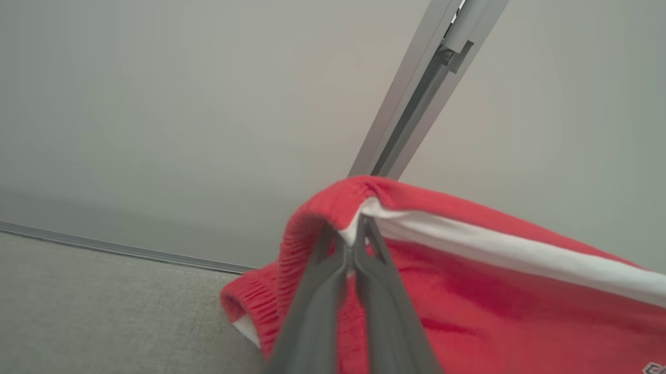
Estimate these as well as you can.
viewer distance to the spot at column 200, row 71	10.6 inches
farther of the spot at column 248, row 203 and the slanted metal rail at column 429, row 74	the spot at column 248, row 203
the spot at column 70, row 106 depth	11.5 inches
